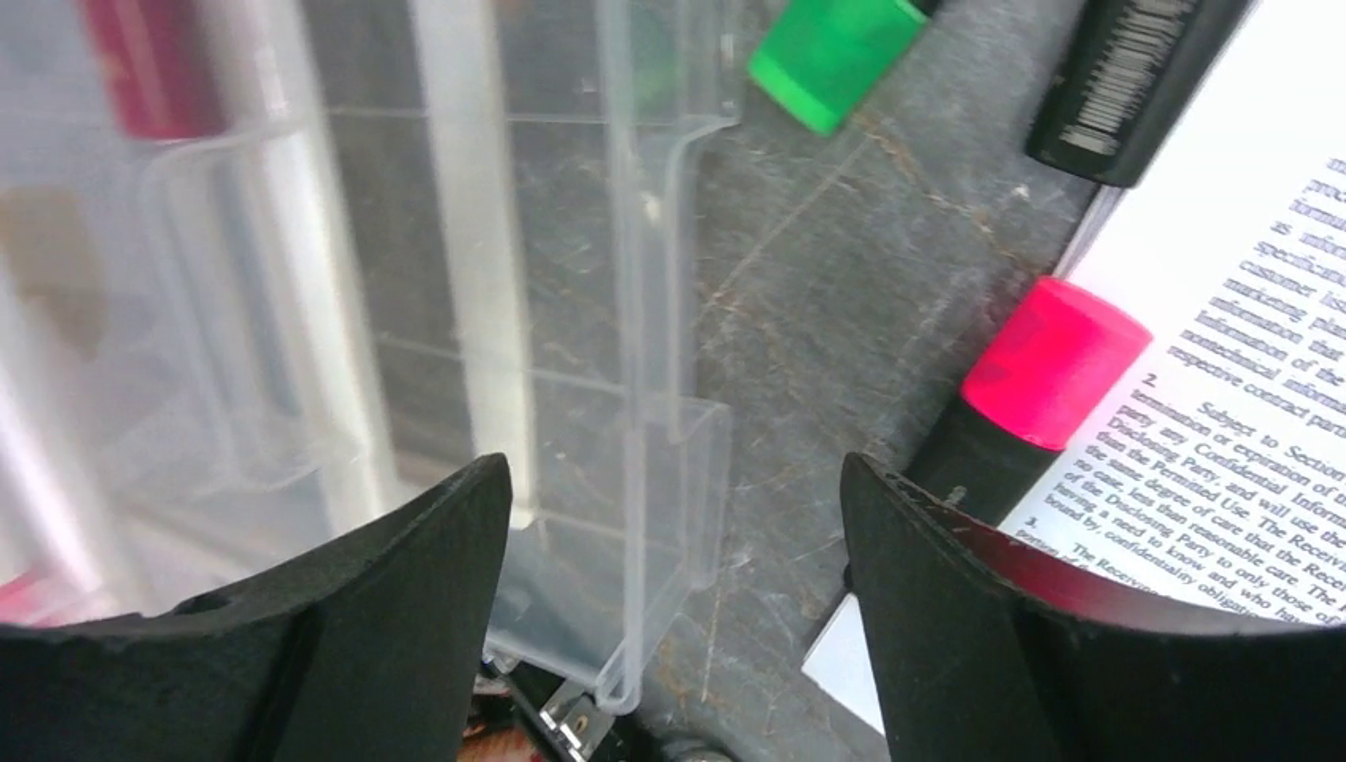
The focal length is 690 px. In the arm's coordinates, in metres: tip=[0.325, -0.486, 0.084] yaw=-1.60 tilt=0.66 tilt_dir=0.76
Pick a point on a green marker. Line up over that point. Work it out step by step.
Green marker: pixel (834, 43)
Spot straight below the gripper: (785, 361)
Offset right in the picture ≈ 0.012 m
Offset up in the picture ≈ 0.084 m
Picture right, in the arm's axes = (cos(yaw), sin(yaw)) = (cos(-1.60), sin(-1.60)) = (-0.029, -1.000)
Picture up, in the arm's axes = (-sin(yaw), cos(yaw)) = (1.000, -0.029)
Move = offset right × picture right + offset up × picture up = 0.012 × (-0.029, -1.000) + 0.084 × (1.000, -0.029) = (0.084, -0.014) m
Goal = tip + move = (0.325, -0.486) + (0.084, -0.014) = (0.409, -0.500) m
Distance to move = √(0.084² + (-0.014)²) = 0.085 m
Already lined up (within 0.02 m)? 0.085 ≥ 0.02, so no
